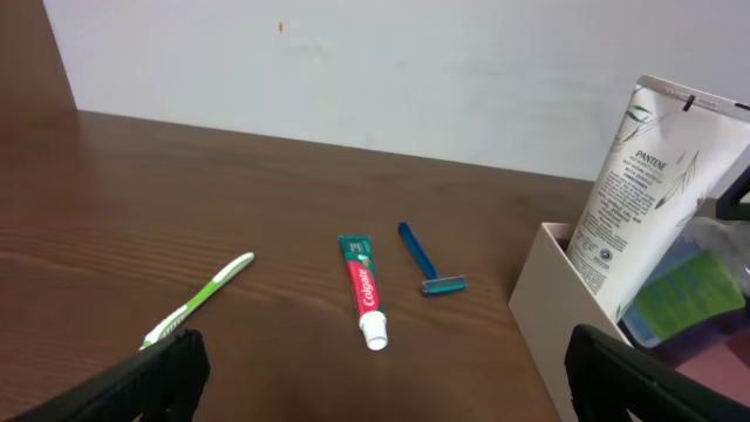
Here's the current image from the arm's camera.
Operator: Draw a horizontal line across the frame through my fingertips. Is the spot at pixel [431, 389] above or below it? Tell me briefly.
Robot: The spot at pixel [431, 389] appears below the fingertips in the frame.
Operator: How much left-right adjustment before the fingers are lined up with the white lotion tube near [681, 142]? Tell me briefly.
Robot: 168 mm to the right, roughly.
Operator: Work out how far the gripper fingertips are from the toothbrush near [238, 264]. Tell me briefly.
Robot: Looks like 285 mm.
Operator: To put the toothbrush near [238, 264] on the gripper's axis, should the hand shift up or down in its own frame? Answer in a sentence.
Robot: In the tool frame, the vertical direction toward the toothbrush near [238, 264] is down.
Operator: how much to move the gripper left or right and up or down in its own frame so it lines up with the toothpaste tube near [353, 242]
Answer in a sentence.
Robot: You'd move 26 mm to the left and 128 mm down.
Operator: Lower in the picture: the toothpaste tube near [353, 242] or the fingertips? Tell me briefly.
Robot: The fingertips are lower in the picture.
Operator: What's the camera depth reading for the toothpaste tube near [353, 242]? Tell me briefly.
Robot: Around 393 mm.
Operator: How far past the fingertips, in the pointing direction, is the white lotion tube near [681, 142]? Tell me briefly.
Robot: 134 mm from the fingertips.
